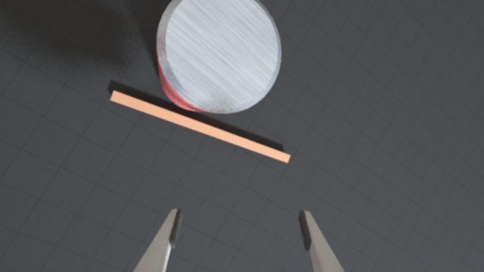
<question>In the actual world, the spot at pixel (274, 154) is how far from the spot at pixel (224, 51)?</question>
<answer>154 mm</answer>
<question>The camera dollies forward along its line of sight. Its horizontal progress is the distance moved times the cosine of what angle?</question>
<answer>72°</answer>
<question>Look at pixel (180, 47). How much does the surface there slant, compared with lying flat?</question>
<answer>0°</answer>
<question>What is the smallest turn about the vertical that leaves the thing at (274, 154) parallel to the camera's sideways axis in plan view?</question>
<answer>21°</answer>
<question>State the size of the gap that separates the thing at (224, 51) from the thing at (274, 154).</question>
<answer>7 mm</answer>
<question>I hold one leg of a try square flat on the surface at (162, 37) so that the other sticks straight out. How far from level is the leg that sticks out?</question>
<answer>47°</answer>
